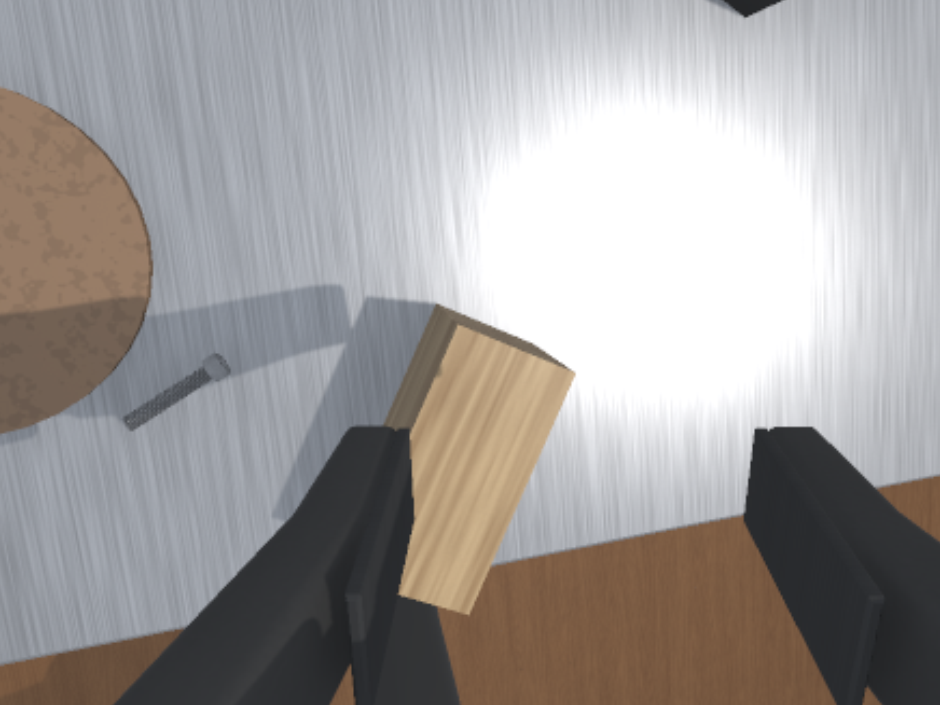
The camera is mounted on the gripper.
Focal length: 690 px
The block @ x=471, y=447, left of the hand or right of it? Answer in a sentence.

The lateral correction needed for the block @ x=471, y=447 is to the left.

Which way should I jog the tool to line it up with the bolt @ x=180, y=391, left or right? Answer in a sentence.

The side of the gripper that the bolt @ x=180, y=391 is on is the left.

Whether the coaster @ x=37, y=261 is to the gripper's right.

nope

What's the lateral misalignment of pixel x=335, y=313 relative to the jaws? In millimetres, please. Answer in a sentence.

The lateral offset of pixel x=335, y=313 from the gripper fingertips is 64 millimetres to the left.

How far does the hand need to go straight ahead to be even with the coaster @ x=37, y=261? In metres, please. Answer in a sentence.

For the fingertips to be even with the coaster @ x=37, y=261, the arm must advance 0.088 metres.

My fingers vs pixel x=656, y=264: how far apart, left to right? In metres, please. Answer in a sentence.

The lateral move that lines the hand up with pixel x=656, y=264 is 0.038 metres to the right.

